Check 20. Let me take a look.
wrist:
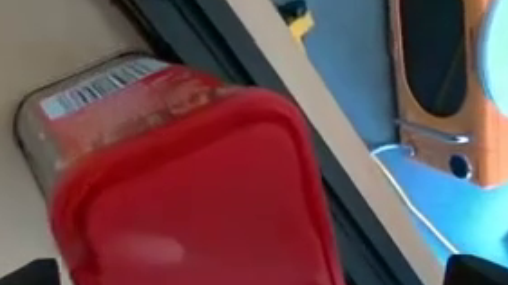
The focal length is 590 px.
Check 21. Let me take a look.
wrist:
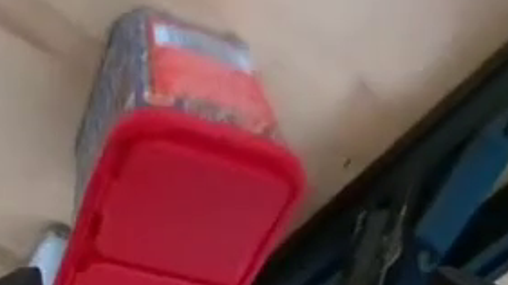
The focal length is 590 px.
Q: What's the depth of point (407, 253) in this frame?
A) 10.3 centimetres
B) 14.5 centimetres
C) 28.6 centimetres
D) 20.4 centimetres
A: D) 20.4 centimetres
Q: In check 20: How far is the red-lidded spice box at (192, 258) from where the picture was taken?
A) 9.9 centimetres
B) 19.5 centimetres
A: A) 9.9 centimetres
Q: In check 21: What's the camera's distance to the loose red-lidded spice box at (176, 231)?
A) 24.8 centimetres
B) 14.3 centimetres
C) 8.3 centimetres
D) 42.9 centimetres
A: B) 14.3 centimetres
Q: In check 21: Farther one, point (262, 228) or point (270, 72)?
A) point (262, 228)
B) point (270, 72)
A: B) point (270, 72)
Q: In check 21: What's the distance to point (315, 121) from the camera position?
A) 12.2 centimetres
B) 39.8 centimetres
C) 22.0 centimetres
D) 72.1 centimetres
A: C) 22.0 centimetres
